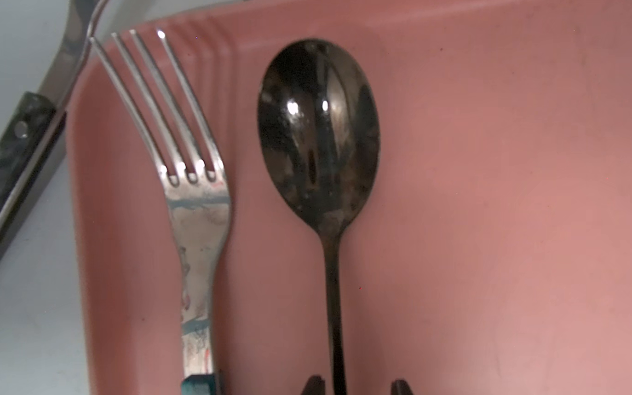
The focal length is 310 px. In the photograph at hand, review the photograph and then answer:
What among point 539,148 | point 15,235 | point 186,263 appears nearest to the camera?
point 539,148

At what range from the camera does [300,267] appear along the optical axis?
0.110 metres

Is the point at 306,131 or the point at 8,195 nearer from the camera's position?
the point at 306,131

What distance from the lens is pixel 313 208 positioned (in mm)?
97

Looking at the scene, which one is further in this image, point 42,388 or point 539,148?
point 42,388

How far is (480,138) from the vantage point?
9.8 cm

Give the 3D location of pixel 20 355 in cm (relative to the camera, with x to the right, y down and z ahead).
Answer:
(-11.4, 5.8, 13.6)

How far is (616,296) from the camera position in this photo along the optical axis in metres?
0.085

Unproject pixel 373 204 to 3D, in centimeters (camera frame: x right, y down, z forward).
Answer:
(2.0, 0.2, 10.5)

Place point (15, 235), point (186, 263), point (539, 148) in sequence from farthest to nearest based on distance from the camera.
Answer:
point (15, 235)
point (186, 263)
point (539, 148)

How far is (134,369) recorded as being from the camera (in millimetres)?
122

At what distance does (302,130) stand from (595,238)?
0.099 meters

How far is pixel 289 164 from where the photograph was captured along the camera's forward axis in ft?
0.321

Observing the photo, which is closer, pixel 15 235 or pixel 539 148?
pixel 539 148

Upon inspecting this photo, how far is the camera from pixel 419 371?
0.323ft

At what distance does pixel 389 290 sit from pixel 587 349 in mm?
66

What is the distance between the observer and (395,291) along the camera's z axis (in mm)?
102

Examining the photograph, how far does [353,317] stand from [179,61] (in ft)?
0.340

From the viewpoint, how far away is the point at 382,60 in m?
0.106

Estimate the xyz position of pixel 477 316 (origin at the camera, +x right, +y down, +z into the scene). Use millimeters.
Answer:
(54, 37, 95)

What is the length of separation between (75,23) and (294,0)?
7.9 centimetres

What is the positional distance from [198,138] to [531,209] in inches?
4.59

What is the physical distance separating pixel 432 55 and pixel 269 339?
108 millimetres
